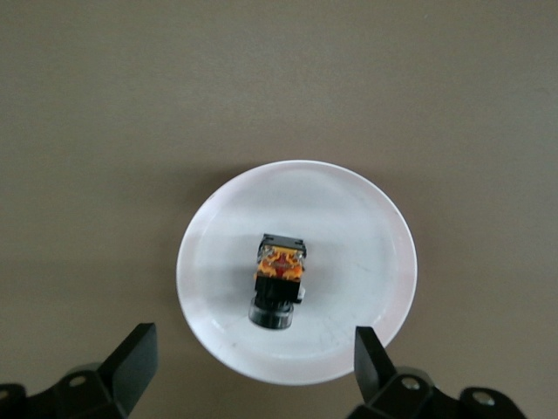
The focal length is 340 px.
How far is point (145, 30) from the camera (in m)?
0.23
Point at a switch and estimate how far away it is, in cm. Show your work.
Location: (279, 283)
Edges: (272, 329), (286, 237)
Apparent span = √((286 - 272)² + (329 - 237)²) = 93 px
Physical span ≈ 7.0 cm
Depth = focal length · physical span / apparent span = 340 · 7.0 / 93 = 25.6 cm
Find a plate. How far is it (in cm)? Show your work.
Location: (366, 227)
Edges: (199, 342), (391, 202)
Apparent span = √((391 - 199)² + (342 - 202)²) = 238 px
Physical span ≈ 18.6 cm
Depth = focal length · physical span / apparent span = 340 · 18.6 / 238 = 26.6 cm
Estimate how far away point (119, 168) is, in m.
0.26
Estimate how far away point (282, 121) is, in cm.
25.1
